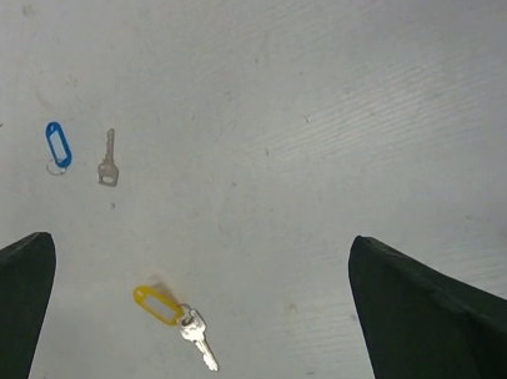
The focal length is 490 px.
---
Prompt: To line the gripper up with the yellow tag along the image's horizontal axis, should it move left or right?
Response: left

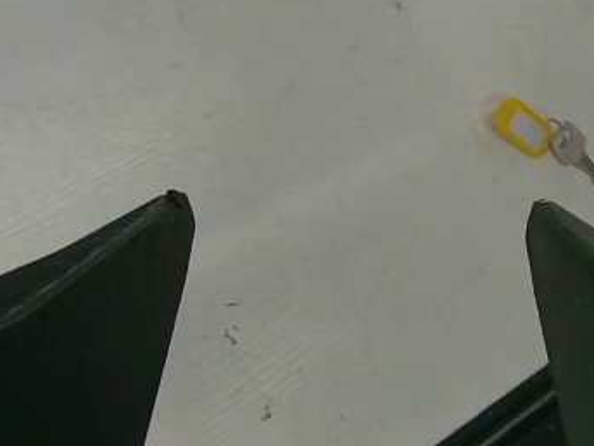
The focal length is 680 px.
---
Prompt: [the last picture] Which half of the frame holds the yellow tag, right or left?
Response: right

